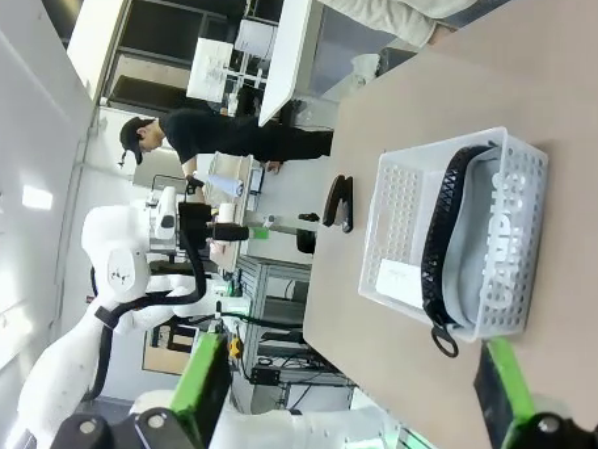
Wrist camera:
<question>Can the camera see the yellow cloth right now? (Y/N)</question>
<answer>N</answer>
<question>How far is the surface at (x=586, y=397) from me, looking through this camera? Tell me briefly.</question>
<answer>39.8 centimetres.</answer>
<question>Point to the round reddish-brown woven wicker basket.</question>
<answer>I can't see the round reddish-brown woven wicker basket here.</answer>
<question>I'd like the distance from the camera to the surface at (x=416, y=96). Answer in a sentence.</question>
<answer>It's about 87.9 centimetres away.</answer>
